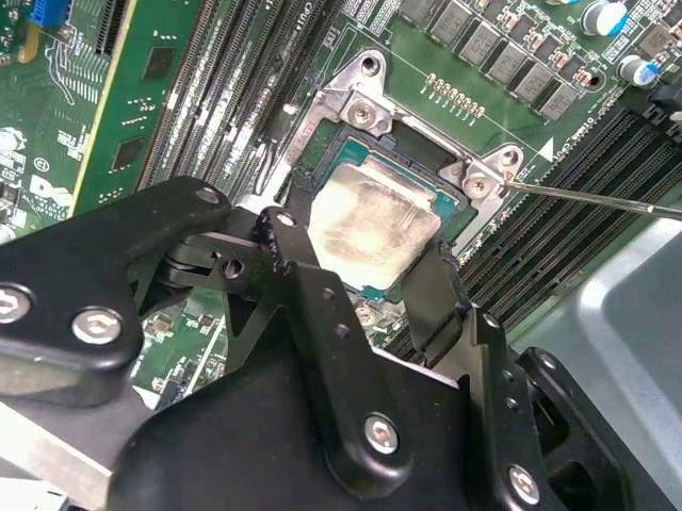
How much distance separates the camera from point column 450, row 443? 7.6 centimeters
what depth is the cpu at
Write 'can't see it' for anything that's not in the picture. 14.8 centimeters
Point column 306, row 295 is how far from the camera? 8.4 centimeters
